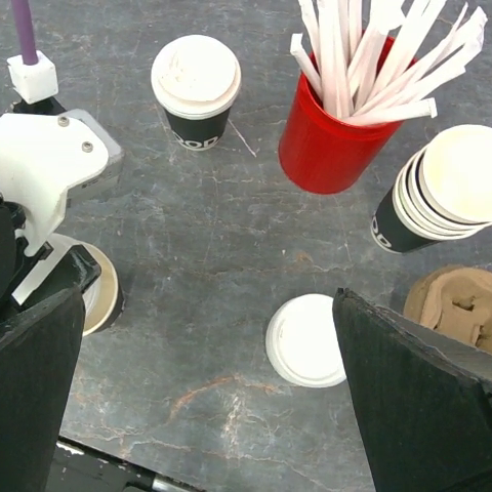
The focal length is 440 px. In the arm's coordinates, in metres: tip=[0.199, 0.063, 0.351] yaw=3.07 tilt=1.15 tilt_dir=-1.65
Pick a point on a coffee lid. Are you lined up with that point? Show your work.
Coffee lid: pixel (475, 169)
Where the gripper would land if lowered vertically: (210, 346)
Offset right in the image ≈ 0.218 m
Offset up in the image ≈ 0.132 m
Image right, in the arm's axes = (cos(yaw), sin(yaw)) = (cos(3.07), sin(3.07)) = (-0.997, 0.072)
Image up, in the arm's axes = (-sin(yaw), cos(yaw)) = (-0.072, -0.997)
Move = offset right × image right + offset up × image up = 0.218 × (-0.997, 0.072) + 0.132 × (-0.072, -0.997) = (-0.227, -0.116) m
Goal = tip + move = (0.199, 0.063) + (-0.227, -0.116) = (-0.028, -0.053) m
Distance to move = √((-0.227)² + (-0.116)²) = 0.255 m
Lined up (within 0.02 m)? 0.255 ≥ 0.02, so no
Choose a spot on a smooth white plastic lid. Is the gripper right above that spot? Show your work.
Smooth white plastic lid: pixel (194, 69)
Where the gripper would land if lowered vertically: (210, 346)
Offset right in the image ≈ -0.015 m
Offset up in the image ≈ 0.260 m
Image right, in the arm's axes = (cos(yaw), sin(yaw)) = (cos(3.07), sin(3.07)) = (-0.997, 0.072)
Image up, in the arm's axes = (-sin(yaw), cos(yaw)) = (-0.072, -0.997)
Move = offset right × image right + offset up × image up = -0.015 × (-0.997, 0.072) + 0.260 × (-0.072, -0.997) = (-0.004, -0.260) m
Goal = tip + move = (0.199, 0.063) + (-0.004, -0.260) = (0.195, -0.197) m
Distance to move = √((-0.004)² + (-0.260)²) = 0.260 m
Lined up (within 0.02 m)? 0.260 ≥ 0.02, so no
